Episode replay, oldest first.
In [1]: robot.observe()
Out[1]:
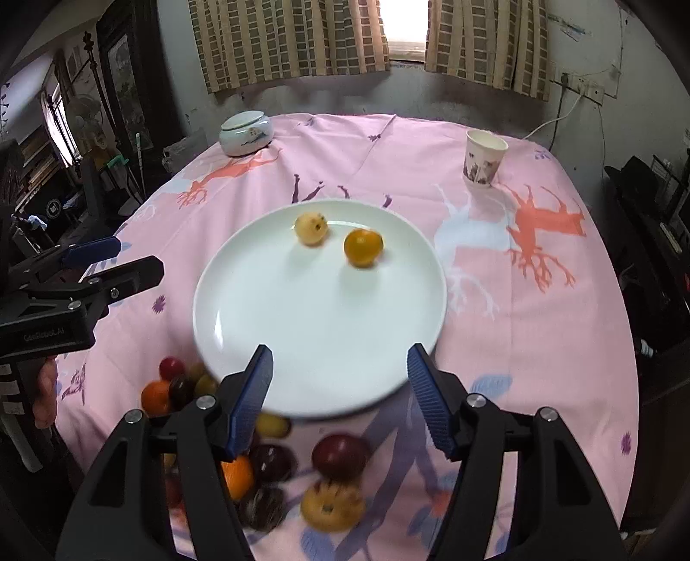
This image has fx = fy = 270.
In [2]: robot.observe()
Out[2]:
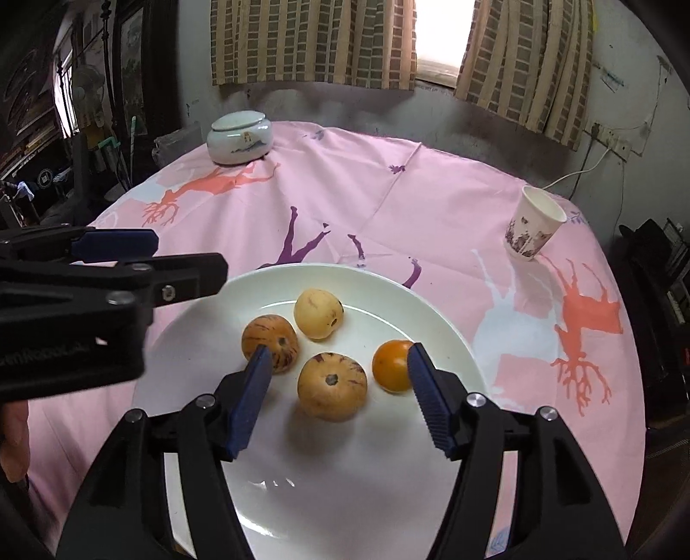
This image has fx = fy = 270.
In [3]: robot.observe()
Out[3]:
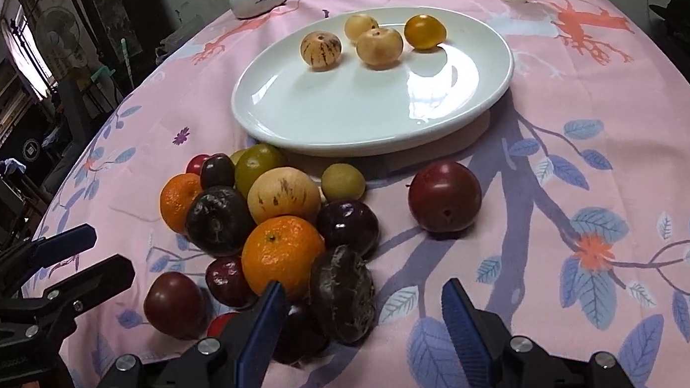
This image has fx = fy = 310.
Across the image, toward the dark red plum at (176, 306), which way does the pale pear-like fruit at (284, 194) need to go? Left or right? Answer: left
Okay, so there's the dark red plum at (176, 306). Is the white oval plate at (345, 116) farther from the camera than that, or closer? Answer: farther
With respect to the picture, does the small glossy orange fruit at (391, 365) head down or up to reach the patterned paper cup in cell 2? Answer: up
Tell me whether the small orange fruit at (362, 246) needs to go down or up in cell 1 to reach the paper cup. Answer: up
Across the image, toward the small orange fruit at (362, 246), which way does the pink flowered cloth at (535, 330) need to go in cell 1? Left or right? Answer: left
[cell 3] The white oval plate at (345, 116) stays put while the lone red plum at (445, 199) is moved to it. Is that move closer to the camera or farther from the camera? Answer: farther
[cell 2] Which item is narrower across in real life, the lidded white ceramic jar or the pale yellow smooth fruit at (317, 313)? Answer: pale yellow smooth fruit
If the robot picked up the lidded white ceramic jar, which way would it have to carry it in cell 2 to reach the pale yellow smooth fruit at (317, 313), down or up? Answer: down
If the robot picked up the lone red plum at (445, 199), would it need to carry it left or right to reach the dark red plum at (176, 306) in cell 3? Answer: left
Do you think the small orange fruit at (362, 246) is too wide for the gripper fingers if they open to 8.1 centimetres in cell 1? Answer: Nope
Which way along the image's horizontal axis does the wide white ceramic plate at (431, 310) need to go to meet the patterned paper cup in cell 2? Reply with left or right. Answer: right
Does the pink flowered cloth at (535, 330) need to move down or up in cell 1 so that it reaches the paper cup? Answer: up
